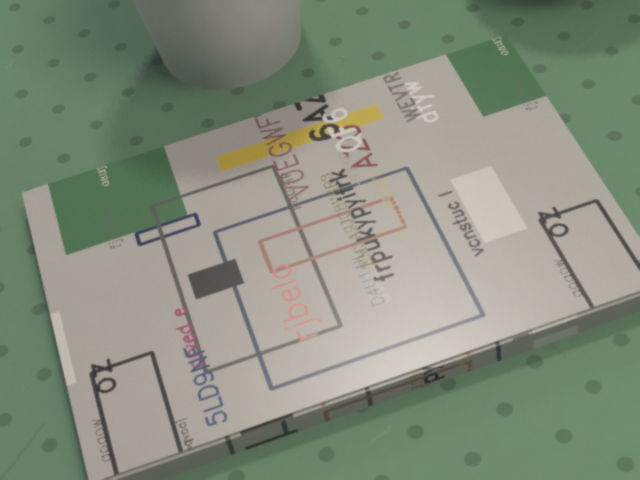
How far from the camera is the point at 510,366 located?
1.328 feet

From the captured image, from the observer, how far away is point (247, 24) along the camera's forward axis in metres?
0.477

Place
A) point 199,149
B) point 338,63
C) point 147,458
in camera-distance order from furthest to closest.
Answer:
point 338,63
point 199,149
point 147,458

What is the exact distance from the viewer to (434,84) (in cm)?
47.5

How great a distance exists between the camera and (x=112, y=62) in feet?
1.713

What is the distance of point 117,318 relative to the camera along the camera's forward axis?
42.6cm

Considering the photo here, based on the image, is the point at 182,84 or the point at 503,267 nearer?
the point at 503,267

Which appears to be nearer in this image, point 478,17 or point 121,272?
point 121,272

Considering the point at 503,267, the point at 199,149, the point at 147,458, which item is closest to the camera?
the point at 147,458

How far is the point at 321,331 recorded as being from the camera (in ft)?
1.350

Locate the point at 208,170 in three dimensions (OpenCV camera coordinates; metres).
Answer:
(-0.039, -0.024, 0.463)

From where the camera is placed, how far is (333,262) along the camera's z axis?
1.406 ft

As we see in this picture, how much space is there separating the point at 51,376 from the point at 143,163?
0.286 feet

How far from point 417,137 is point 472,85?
0.031 m

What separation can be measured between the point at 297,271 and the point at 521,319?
0.245ft

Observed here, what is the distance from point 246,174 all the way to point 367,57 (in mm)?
78

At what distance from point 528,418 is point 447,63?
14.9 centimetres

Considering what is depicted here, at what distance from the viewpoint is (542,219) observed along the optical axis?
428 mm

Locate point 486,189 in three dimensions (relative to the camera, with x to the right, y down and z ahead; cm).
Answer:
(5.6, -1.7, 44.0)

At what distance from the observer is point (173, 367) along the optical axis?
410 millimetres

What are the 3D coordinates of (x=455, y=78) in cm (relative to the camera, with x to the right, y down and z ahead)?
(4.9, -5.8, 47.6)

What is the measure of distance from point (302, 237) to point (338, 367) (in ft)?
0.179
